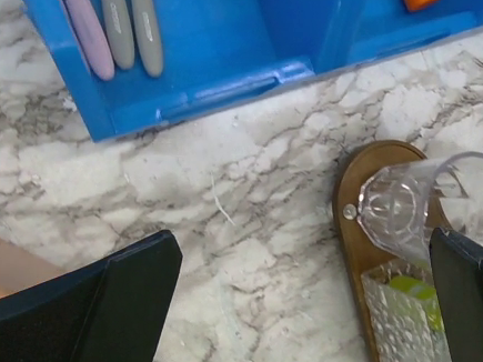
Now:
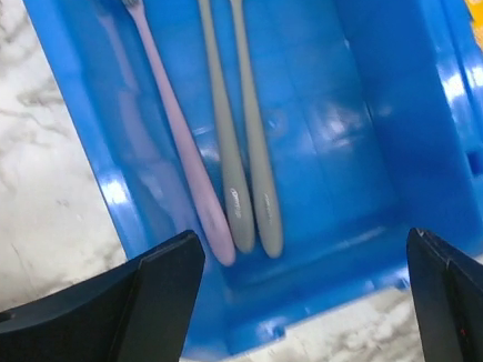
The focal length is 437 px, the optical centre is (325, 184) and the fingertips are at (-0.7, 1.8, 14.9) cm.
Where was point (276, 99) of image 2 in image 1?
out of view
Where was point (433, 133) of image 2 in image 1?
out of view
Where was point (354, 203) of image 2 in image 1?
[231, 37]
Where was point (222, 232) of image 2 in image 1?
[100, 45]
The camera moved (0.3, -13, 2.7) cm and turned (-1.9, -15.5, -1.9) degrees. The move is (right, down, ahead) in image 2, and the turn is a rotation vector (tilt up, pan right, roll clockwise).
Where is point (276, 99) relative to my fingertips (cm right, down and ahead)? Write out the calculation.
Match in image 1: out of view, so can't triangulate
Depth by eye ≈ 27.5 cm
Right of the camera = (x - centre x) · depth / focal length = (276 - 325) · 27.5 / 437 = -3.1 cm
Down from the camera = (y - centre y) · depth / focal length = (99 - 184) · 27.5 / 437 = -5.3 cm
Offset = (right, down, depth) - fingertips = (-3.1, -5.3, 27.5) - (-0.7, 1.8, 14.9) = (-2.4, -7.1, 12.6) cm
Would closing now pinch that exact spot? no
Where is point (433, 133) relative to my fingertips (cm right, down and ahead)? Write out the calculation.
Match in image 1: out of view, so can't triangulate
Depth by eye ≈ 20.4 cm
Right of the camera = (x - centre x) · depth / focal length = (433 - 325) · 20.4 / 437 = 5.0 cm
Down from the camera = (y - centre y) · depth / focal length = (133 - 184) · 20.4 / 437 = -2.4 cm
Offset = (right, down, depth) - fingertips = (5.0, -2.4, 20.4) - (-0.7, 1.8, 14.9) = (5.7, -4.2, 5.5) cm
Would closing now pinch that exact spot? no
